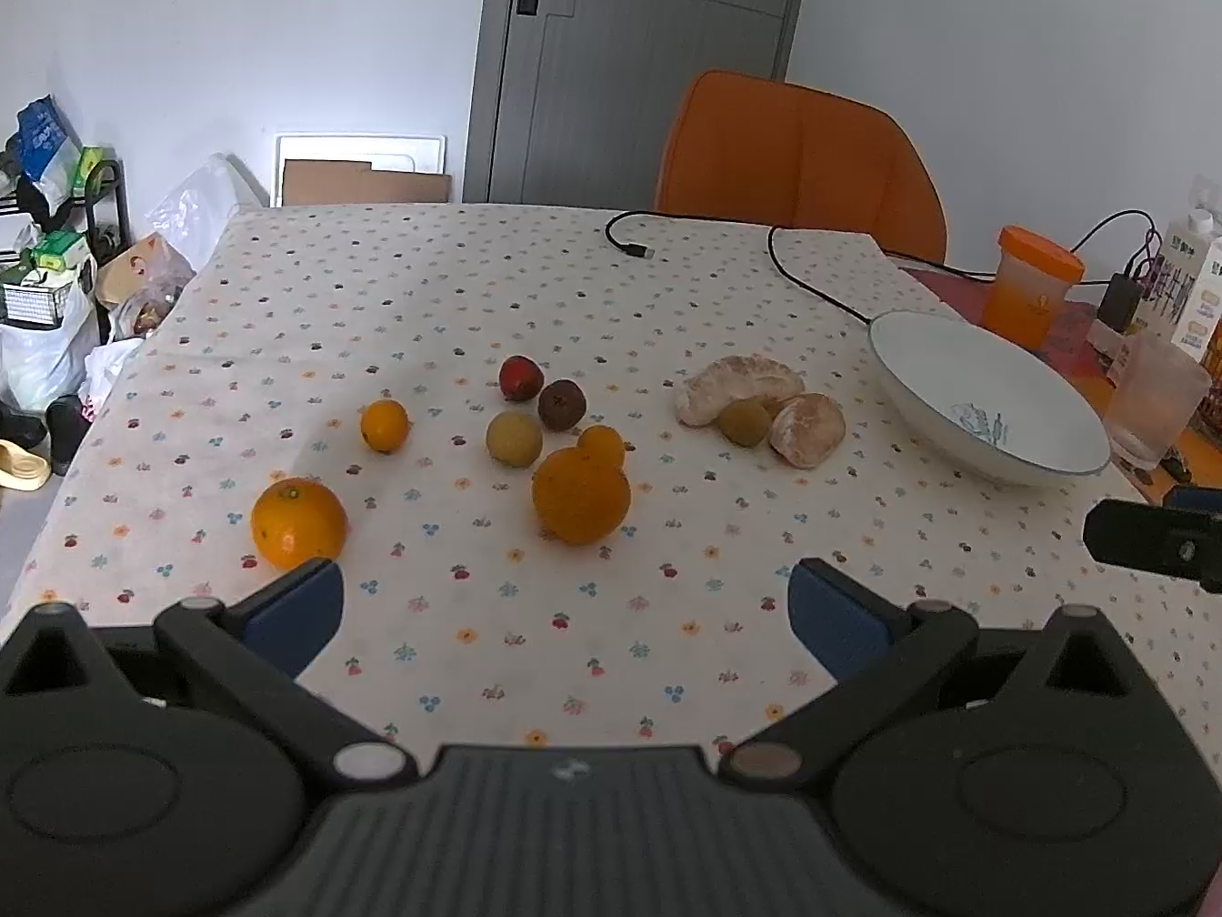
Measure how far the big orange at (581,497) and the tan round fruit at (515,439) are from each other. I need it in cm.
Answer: 5.6 cm
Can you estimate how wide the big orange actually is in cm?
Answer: 4.2 cm
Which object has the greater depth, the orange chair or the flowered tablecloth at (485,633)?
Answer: the orange chair
